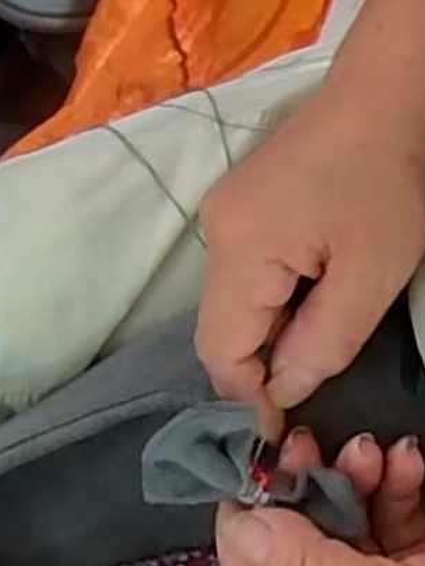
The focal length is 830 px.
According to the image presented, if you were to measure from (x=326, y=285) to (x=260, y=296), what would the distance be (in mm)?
22

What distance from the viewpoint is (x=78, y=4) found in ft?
2.206

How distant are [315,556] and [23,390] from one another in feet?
0.461

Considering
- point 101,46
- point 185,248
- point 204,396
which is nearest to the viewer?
point 204,396

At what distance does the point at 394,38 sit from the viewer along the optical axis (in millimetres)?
283

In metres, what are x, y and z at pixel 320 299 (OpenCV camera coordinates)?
(0.035, 0.005, 0.284)

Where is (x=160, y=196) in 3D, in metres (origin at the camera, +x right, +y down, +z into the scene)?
(-0.023, -0.039, 0.366)

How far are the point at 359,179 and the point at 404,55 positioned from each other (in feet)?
0.158

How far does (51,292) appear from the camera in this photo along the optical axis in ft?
1.134

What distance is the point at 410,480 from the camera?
0.977 feet

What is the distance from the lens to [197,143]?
379 mm

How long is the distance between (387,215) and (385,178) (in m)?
0.012

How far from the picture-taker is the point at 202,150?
37.5 cm

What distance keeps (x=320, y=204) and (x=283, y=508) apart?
100 mm

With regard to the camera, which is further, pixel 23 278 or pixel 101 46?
pixel 101 46

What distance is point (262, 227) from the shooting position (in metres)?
0.271

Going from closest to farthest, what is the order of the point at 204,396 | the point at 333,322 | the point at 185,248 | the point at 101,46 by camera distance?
the point at 333,322 < the point at 204,396 < the point at 185,248 < the point at 101,46

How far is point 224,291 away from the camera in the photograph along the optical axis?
28.0 cm

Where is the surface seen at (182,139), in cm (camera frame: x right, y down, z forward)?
(-1.4, -6.7, 38.3)

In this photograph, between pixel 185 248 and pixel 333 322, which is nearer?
pixel 333 322

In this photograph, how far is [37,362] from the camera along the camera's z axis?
1.137ft

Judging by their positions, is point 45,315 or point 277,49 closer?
point 45,315
